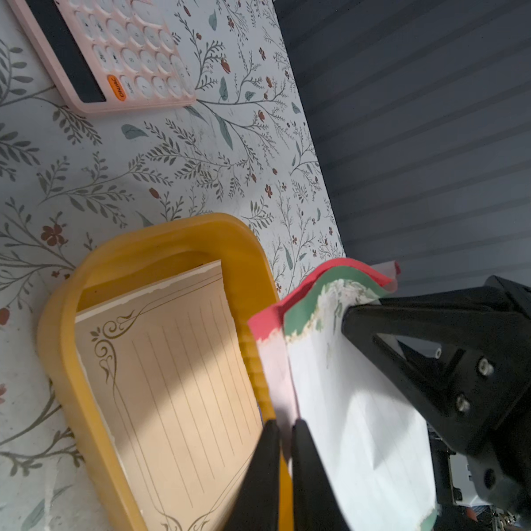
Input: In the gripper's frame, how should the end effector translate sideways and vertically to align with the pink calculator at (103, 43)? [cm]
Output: left by 13.2, then up by 12.6
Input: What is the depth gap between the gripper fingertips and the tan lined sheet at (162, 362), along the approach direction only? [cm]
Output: 10.1
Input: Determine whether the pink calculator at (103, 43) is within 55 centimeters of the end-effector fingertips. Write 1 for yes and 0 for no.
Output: 1
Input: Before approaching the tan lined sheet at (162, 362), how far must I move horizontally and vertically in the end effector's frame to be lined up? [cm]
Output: left by 8.8, then down by 6.8
